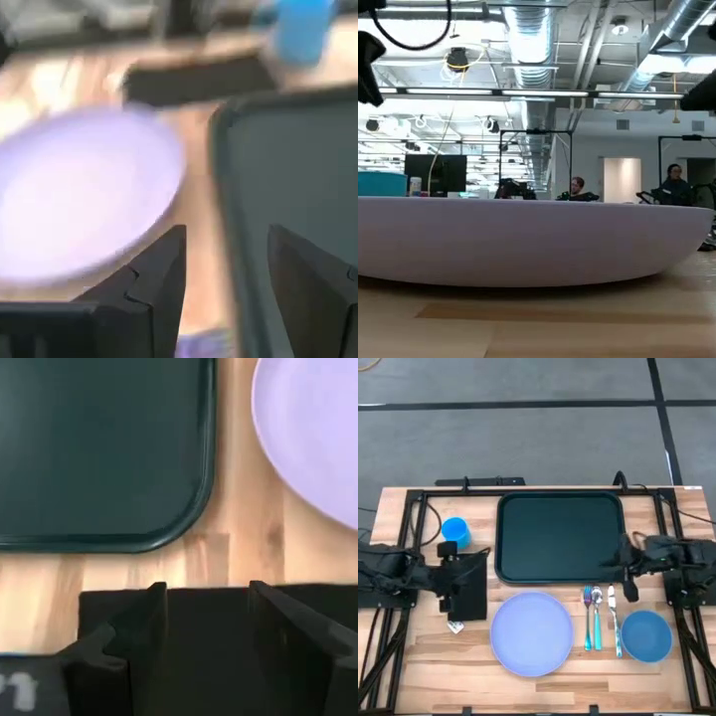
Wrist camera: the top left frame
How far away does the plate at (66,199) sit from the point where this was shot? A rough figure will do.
366 mm
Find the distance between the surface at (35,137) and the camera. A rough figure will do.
425 mm
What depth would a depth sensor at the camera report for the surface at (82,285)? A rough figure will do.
289 mm
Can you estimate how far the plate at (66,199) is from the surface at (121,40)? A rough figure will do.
410 mm
